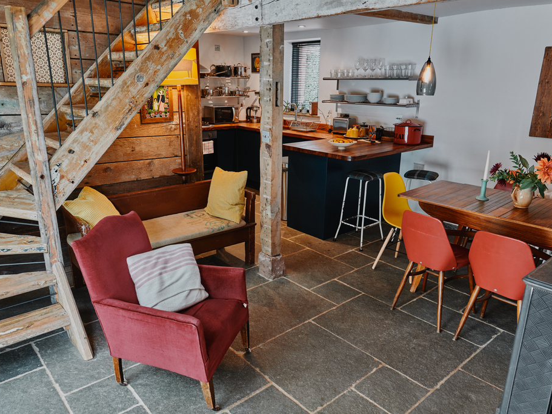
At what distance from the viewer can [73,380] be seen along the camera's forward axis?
255 centimetres

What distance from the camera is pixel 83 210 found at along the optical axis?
3321mm

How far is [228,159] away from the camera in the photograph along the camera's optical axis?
7255 mm

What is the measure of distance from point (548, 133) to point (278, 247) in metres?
3.17

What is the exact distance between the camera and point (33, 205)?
2805mm

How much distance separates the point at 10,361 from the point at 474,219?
345 cm

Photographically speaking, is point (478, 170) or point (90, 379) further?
point (478, 170)

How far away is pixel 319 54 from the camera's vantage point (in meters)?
6.70

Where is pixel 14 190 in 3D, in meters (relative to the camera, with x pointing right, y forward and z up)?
(-2.05, 3.23, 0.13)

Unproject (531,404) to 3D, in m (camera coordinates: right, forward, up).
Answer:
(0.99, 1.61, -0.77)

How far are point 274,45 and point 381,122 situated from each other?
2.96 m

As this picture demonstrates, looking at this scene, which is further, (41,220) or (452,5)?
(452,5)

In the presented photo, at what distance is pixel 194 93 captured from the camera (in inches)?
175

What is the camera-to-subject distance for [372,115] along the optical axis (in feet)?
19.7

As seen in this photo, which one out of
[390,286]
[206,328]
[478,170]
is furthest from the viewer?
[478,170]

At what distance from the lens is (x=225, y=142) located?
714 cm

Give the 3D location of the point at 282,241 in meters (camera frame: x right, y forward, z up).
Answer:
(0.08, 4.81, -0.40)

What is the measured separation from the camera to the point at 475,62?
488 centimetres

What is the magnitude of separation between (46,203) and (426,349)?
2753 millimetres

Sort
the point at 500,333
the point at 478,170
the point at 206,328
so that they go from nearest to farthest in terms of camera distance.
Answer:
1. the point at 206,328
2. the point at 500,333
3. the point at 478,170

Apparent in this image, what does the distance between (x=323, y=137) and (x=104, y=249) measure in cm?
412

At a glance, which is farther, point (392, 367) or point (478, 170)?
point (478, 170)

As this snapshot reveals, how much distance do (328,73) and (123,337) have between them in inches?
211
